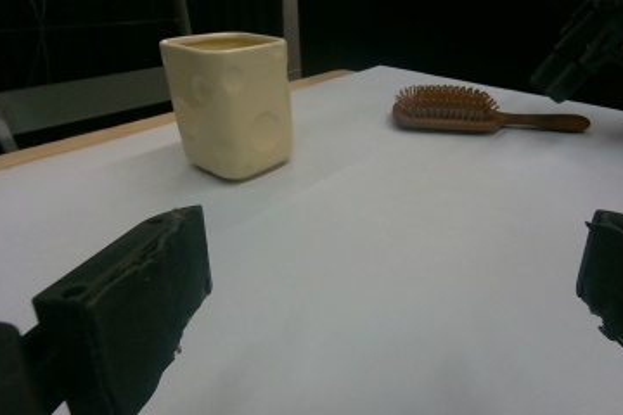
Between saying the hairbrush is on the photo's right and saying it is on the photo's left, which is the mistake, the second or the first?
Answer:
the second
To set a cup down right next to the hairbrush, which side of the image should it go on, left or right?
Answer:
right
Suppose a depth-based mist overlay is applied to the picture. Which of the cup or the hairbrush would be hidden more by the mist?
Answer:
the hairbrush
